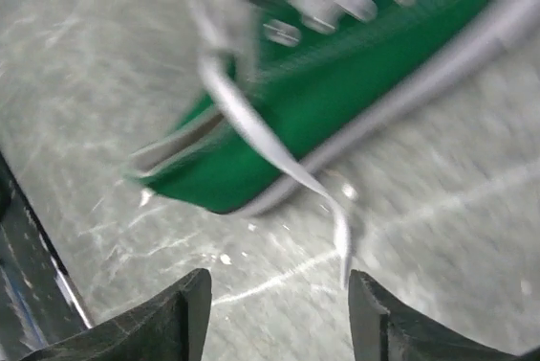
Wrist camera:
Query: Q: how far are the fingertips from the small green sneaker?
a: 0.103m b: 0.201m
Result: a
